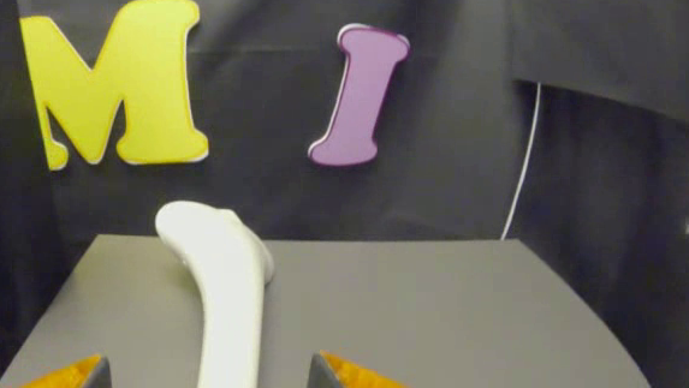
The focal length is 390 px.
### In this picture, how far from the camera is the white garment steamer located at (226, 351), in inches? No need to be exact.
7

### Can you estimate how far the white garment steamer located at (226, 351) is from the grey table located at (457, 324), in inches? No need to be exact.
8

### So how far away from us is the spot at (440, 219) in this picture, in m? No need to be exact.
0.83

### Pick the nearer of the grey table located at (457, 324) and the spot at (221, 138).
grey table located at (457, 324)

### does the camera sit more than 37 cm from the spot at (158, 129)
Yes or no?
Yes.

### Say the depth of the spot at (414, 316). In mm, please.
299

